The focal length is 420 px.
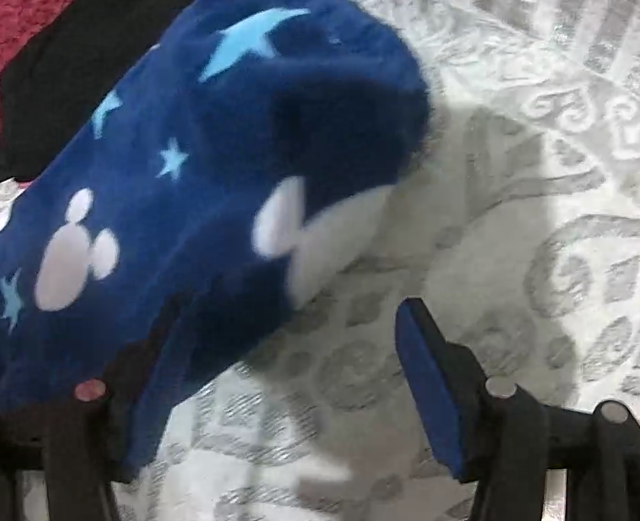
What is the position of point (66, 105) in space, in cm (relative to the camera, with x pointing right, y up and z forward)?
(-23.1, 13.5, 30.6)

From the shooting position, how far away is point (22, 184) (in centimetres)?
33.3

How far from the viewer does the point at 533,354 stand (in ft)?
0.443

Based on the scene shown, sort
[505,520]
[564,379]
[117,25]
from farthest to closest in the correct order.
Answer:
[117,25]
[564,379]
[505,520]

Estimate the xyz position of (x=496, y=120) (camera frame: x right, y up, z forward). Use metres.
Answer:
(0.081, 0.062, 0.169)

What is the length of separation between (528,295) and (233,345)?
112mm

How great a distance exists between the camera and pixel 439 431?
0.267ft

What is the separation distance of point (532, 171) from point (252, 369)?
0.145m

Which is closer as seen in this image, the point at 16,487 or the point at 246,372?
the point at 16,487

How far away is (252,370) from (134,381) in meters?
0.094

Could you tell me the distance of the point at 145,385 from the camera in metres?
0.081

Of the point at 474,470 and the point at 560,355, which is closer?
the point at 474,470

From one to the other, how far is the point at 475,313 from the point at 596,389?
2.25 inches

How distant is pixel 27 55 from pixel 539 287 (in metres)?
0.531

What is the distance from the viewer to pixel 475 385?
0.083 metres

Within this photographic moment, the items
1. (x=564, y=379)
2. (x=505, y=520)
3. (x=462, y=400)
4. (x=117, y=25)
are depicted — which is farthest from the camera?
(x=117, y=25)

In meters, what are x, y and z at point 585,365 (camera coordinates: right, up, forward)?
(0.096, -0.041, 0.125)

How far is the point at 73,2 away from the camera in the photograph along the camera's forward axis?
329 millimetres

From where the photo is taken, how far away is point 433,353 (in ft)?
0.309

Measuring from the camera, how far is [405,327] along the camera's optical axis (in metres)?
0.112

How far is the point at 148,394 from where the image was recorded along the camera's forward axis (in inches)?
3.15

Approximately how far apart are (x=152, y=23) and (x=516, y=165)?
0.930 feet
